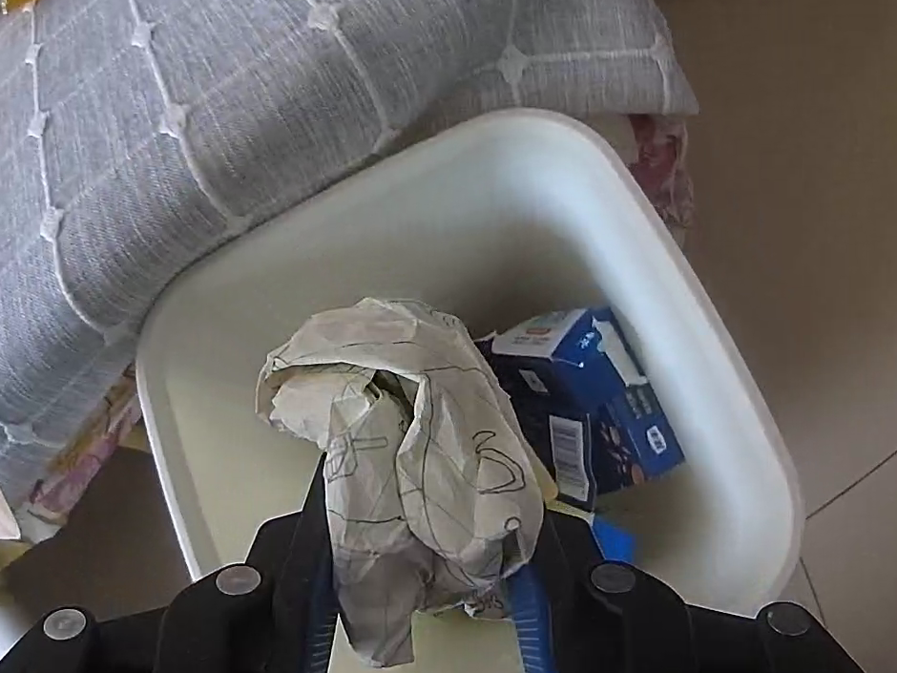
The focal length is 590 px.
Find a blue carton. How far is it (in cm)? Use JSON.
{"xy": [604, 403], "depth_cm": 28.5}
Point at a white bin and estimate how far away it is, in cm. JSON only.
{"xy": [738, 412], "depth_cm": 18.6}
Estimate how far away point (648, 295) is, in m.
0.234
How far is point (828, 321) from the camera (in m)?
0.422
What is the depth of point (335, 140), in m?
0.215
